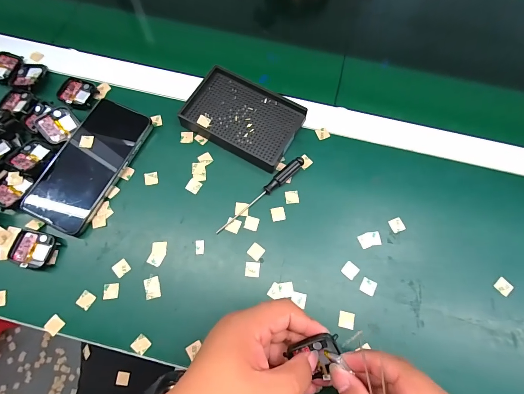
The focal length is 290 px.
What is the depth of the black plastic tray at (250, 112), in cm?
36.5
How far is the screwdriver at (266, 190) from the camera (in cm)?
33.7
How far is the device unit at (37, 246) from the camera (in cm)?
31.1
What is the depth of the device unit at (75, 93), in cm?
37.3
